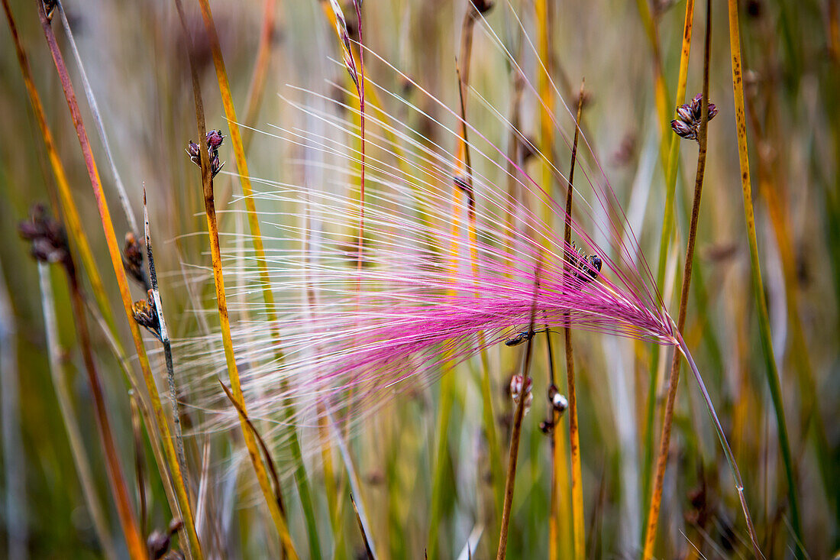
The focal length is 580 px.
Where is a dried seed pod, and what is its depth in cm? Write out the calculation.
Pixel: (45, 237)
Edges: (30, 210), (68, 268)
Apparent span = √((68 − 30)² + (268 − 210)²) = 69 px
Physical span ≈ 1.5 cm
Depth = focal length × physical span / apparent span = 580 × 1.5 / 69 = 12.6 cm
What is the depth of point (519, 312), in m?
0.112
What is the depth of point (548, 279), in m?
0.107
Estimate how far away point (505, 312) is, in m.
0.111
